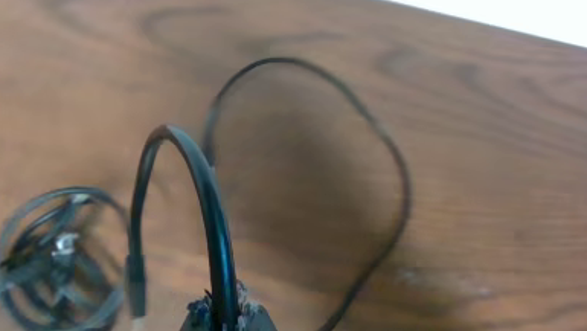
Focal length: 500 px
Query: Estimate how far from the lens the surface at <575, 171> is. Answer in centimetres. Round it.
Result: 54 centimetres
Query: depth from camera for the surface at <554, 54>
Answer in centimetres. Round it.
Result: 61 centimetres
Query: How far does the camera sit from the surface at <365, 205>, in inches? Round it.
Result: 18 inches
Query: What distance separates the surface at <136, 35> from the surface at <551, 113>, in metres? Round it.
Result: 0.44 metres
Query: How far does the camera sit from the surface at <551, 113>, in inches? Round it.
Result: 22 inches
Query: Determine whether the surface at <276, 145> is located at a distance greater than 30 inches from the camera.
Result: No
